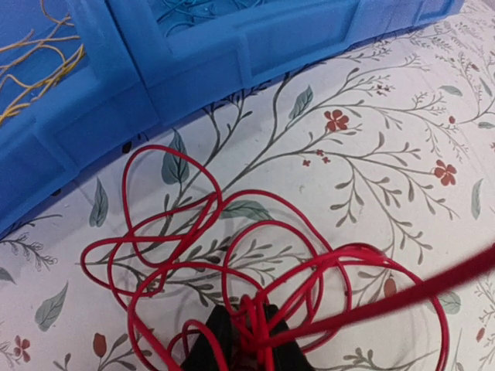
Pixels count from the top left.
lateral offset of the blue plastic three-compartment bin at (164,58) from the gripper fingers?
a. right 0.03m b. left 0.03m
b
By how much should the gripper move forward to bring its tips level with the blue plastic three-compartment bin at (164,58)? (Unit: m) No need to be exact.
0.03m.
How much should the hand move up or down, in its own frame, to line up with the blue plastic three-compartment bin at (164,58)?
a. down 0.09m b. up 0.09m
b
